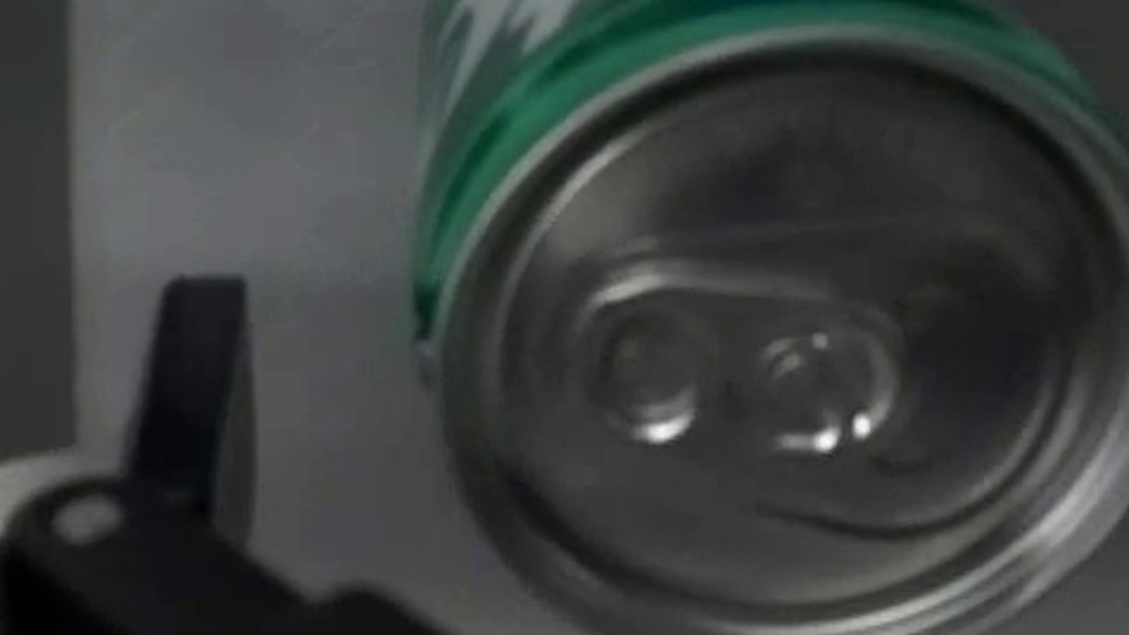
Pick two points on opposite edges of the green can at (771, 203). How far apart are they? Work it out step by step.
Physical size ≈ 5.1 cm
Edge pixels: (413, 296), (1106, 117)
Size in the image = √((1106 − 413)² + (296 − 117)²) = 716 px
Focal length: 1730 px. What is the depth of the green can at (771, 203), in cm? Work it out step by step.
Depth = focal length × physical size ÷ size in the image = 1730 × 5.1 ÷ 716 = 12.3 cm
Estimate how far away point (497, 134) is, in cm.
12.6
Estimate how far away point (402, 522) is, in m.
0.256
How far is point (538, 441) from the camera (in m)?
0.129
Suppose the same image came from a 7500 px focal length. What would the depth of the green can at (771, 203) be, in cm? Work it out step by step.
Depth = focal length × physical size ÷ size in the image = 7500 × 5.1 ÷ 716 = 53.4 cm
